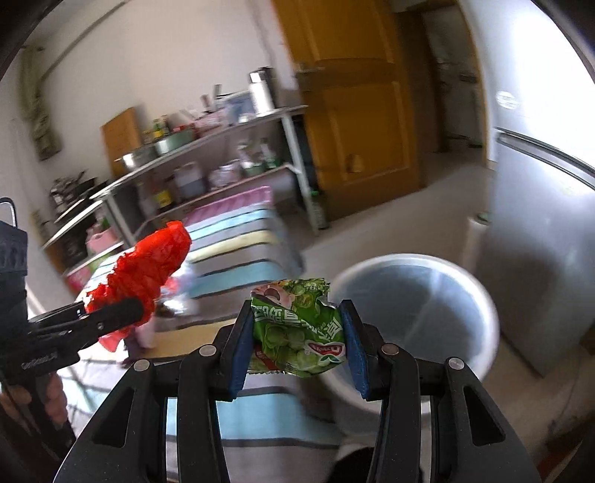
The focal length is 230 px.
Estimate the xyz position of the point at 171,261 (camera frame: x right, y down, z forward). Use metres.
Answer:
(-0.101, 0.010, 0.167)

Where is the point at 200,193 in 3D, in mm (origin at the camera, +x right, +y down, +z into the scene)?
(-582, -347, 1292)

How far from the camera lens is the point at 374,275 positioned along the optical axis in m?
0.340

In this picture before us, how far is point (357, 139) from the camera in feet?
3.927

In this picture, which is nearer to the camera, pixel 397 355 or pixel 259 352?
pixel 397 355

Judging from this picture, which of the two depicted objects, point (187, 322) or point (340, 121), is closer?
point (187, 322)

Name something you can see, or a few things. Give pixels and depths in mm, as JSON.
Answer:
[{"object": "brown wooden door", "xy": [356, 93], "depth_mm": 1045}, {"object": "metal shelf rack", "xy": [292, 139], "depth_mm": 1018}, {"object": "round white bin", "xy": [412, 297], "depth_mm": 344}, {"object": "green snack wrapper", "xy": [298, 327], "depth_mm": 106}]

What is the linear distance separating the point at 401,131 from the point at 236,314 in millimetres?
1478

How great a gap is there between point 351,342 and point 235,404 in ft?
0.486

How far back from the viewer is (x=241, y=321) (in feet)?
0.320

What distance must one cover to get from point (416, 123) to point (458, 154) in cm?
146.3

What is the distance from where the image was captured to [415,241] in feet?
3.520

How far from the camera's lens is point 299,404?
17.6 cm

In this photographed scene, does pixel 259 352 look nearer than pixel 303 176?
Yes

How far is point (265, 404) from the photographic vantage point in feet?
0.542

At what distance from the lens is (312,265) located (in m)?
1.133

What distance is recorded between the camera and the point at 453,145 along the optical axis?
2179mm

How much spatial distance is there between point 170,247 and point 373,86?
140.4cm
